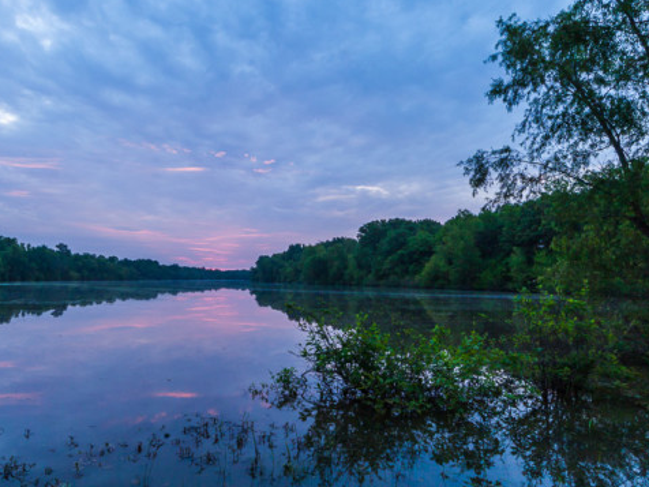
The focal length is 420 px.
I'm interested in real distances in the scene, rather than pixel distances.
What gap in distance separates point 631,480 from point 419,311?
25375 millimetres

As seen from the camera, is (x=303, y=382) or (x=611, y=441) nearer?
(x=611, y=441)

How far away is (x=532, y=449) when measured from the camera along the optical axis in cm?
641

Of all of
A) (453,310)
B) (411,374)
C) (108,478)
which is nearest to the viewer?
(108,478)

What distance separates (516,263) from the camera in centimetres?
6321

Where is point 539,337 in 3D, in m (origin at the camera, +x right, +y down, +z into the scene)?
(4.64, 2.04, 9.79)

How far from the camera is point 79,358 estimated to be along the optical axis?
1240 cm

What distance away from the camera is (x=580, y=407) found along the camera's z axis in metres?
8.53

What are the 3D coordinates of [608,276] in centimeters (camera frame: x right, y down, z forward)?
(838, 94, 1341)

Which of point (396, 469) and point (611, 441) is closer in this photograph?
point (396, 469)

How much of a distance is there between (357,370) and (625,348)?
30.0ft

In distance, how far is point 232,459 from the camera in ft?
19.2

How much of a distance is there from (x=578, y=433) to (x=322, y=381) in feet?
14.6

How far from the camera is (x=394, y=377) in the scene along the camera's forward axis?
8139 mm

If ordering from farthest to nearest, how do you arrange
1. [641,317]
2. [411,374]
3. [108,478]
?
[641,317] → [411,374] → [108,478]

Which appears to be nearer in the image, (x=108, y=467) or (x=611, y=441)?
(x=108, y=467)

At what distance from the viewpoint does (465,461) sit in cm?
599

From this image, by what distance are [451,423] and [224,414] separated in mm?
4037

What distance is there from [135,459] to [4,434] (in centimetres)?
251

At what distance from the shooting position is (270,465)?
18.6 ft

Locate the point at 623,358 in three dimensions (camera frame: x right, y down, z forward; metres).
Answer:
(8.57, 3.29, 13.13)

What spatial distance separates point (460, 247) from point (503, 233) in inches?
284

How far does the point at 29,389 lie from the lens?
8.89m
